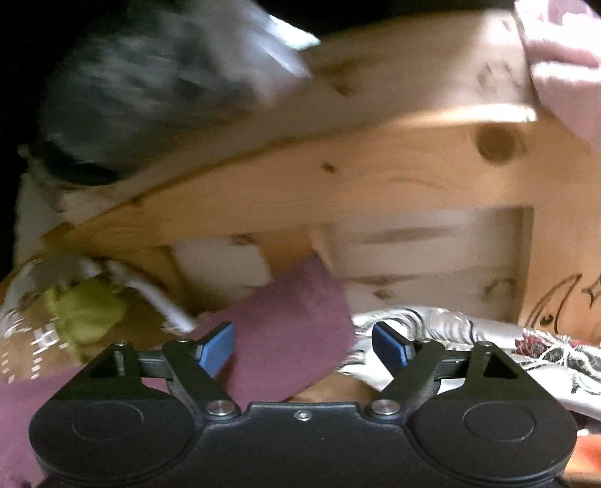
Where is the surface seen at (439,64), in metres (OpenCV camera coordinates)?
(0.083, -0.119, 0.126)

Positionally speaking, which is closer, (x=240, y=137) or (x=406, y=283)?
(x=240, y=137)

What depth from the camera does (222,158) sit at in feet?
0.57

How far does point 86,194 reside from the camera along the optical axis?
0.791ft

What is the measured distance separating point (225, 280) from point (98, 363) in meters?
0.18

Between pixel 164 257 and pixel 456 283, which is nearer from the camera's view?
pixel 456 283

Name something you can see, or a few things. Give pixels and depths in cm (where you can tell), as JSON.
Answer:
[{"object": "yellow-green cloth", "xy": [90, 312], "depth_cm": 20.0}, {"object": "maroon sleeve", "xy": [289, 342]}]

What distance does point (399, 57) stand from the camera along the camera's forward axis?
13.3 centimetres

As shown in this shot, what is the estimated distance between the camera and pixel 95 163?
132 millimetres

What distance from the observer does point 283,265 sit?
0.682 feet

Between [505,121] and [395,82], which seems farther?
[395,82]

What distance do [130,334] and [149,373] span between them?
0.17 m

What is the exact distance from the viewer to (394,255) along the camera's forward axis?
0.20 meters

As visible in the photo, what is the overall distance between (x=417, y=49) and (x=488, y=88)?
0.166 feet

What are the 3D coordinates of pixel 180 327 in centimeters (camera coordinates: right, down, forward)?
(-10.4, 5.7, 21.6)

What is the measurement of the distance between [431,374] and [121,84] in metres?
0.17

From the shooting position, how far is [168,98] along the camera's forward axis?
0.10 meters

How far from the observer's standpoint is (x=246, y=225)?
19.0cm
